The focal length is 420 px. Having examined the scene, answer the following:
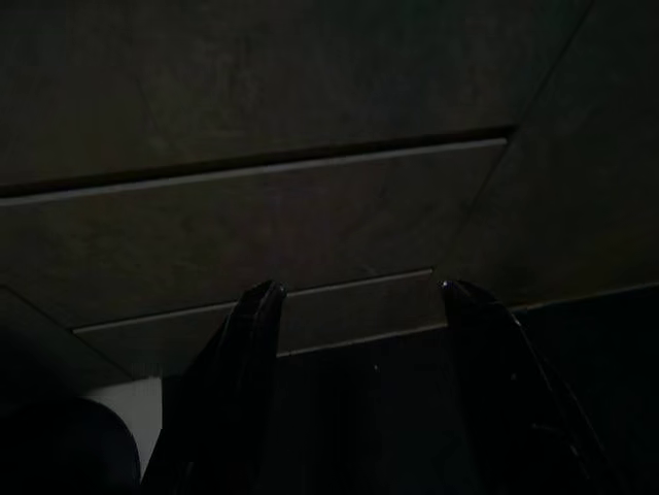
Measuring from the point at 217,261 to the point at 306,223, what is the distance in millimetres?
108

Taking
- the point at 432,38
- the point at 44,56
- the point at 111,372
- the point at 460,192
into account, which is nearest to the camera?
the point at 44,56

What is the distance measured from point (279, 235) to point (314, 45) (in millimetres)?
213

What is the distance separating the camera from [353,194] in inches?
16.43

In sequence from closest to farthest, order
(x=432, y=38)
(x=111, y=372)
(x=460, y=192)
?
(x=432, y=38), (x=460, y=192), (x=111, y=372)

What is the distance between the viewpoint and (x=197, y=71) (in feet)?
0.90

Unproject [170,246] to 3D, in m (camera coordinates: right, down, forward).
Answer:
(-0.161, 0.006, 0.421)

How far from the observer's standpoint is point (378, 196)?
1.402ft

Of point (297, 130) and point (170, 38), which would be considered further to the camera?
point (297, 130)

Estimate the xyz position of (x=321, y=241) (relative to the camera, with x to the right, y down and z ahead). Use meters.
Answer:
(-0.011, 0.001, 0.475)

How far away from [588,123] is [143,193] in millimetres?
417

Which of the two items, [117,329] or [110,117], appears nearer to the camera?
[110,117]

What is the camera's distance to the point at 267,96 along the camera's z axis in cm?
30.2

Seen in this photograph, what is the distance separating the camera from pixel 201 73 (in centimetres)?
27.7

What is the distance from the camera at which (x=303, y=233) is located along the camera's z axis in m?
0.45

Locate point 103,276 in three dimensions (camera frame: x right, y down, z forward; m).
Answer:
(-0.238, 0.037, 0.439)

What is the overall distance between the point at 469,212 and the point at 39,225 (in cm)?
42.9

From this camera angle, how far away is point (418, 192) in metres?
0.44

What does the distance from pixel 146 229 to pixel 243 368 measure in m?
0.36

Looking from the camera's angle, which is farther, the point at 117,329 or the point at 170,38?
the point at 117,329

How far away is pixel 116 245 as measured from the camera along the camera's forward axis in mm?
402

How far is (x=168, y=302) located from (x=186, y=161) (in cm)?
23.9

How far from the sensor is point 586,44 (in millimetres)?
330
